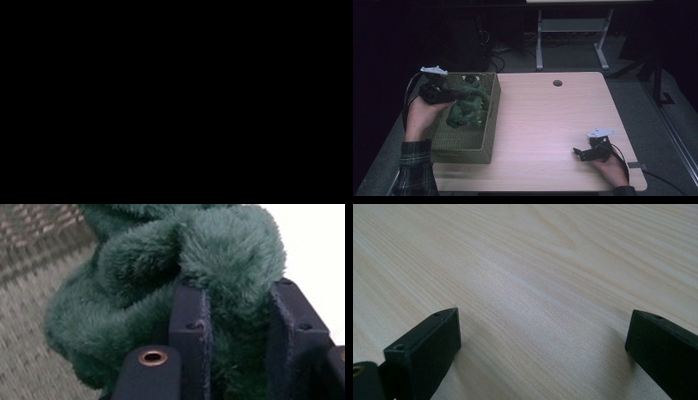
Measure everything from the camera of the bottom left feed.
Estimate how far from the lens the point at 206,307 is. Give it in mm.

The point at 206,307 sits about 90 mm away.

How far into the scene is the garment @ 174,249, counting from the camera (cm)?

That's 10.7 cm.

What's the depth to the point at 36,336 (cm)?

The depth is 33.1 cm.

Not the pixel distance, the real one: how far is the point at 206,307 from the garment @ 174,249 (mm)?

It comes to 26 mm.

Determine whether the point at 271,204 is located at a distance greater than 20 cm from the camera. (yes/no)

Yes

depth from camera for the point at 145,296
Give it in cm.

Its depth is about 12.4 cm.

